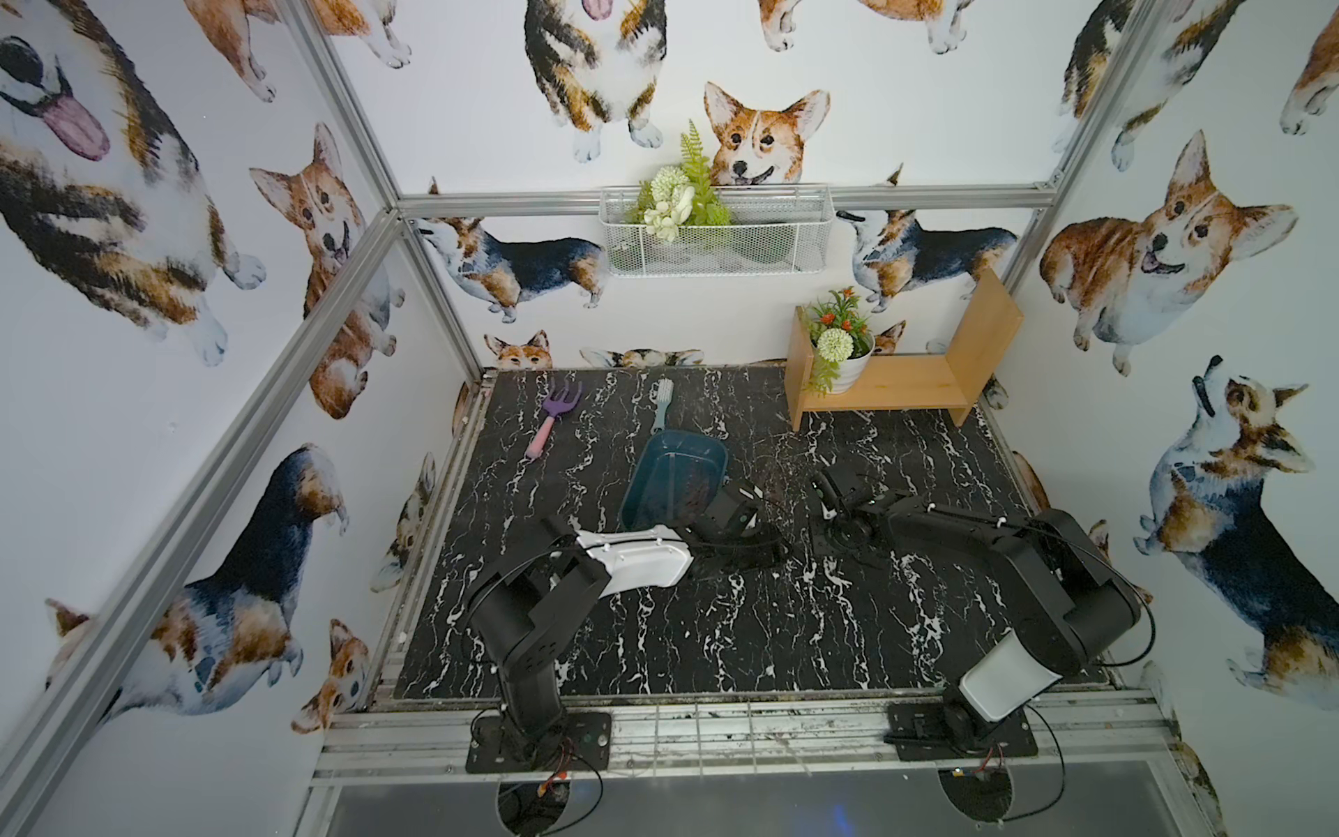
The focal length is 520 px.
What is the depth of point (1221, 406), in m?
0.69
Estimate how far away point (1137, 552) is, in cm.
81.5
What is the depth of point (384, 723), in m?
0.78
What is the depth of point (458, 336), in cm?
115.6
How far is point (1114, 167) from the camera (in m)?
0.85
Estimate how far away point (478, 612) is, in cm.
48.8
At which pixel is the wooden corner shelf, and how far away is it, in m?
(952, 381), 1.121 m
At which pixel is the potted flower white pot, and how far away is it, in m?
(842, 339), 0.954 m
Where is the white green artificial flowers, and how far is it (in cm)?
(671, 197), 81.3 cm
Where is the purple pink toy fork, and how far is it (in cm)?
(557, 404), 117.7 cm
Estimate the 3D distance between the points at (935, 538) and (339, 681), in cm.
88.7
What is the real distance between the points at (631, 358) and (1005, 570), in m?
0.94
